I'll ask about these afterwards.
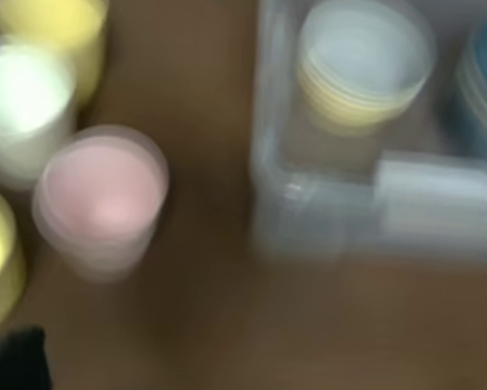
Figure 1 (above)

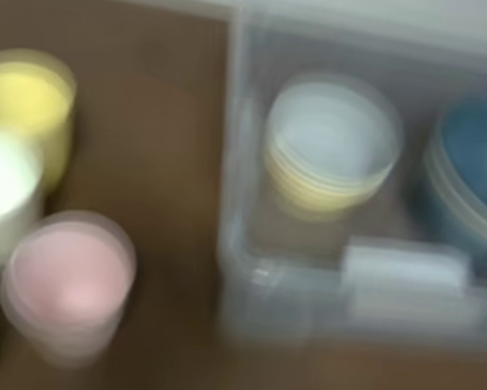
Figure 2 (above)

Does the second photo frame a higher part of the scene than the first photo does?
yes
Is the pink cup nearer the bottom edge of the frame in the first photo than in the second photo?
no
